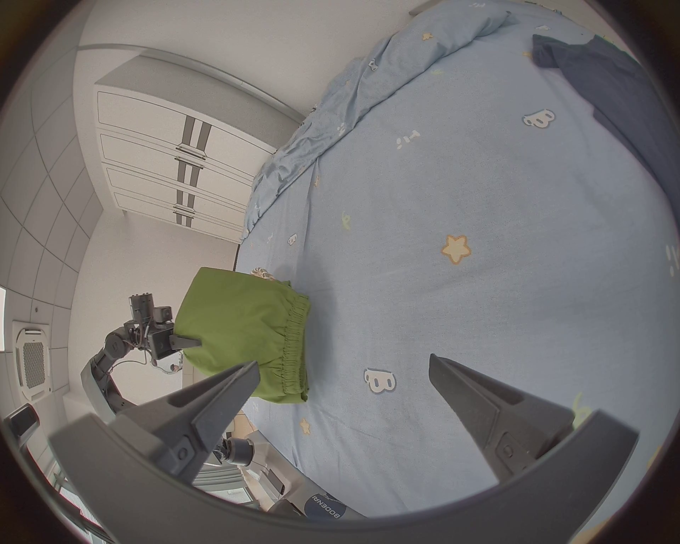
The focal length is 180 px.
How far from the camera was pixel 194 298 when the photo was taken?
0.301 metres

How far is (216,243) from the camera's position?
2.179 m

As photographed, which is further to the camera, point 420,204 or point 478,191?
point 420,204

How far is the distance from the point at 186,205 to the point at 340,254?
2008 millimetres

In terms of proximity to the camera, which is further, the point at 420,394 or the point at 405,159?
the point at 405,159

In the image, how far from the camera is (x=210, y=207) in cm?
153.5

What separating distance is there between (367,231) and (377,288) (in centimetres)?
10.5

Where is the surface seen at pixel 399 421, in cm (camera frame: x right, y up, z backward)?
(7.8, -19.2, -19.1)

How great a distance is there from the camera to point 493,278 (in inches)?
6.30

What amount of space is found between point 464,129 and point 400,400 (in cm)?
40.5

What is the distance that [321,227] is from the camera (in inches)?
17.07

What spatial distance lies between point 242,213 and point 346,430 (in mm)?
1951

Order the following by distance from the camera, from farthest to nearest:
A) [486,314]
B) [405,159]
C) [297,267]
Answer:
[297,267] → [405,159] → [486,314]

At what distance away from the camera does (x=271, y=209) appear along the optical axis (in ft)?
2.704

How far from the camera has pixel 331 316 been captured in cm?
33.4

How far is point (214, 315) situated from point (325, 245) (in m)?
0.265

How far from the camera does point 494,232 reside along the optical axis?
0.165 meters

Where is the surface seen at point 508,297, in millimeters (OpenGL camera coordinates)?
(172, -25, -145)

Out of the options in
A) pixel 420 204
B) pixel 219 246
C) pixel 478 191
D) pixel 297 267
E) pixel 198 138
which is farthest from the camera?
pixel 219 246

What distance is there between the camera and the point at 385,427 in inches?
7.90

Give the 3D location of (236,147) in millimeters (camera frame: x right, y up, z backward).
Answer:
(-702, 849, -996)

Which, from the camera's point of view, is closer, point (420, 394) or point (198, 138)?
point (420, 394)
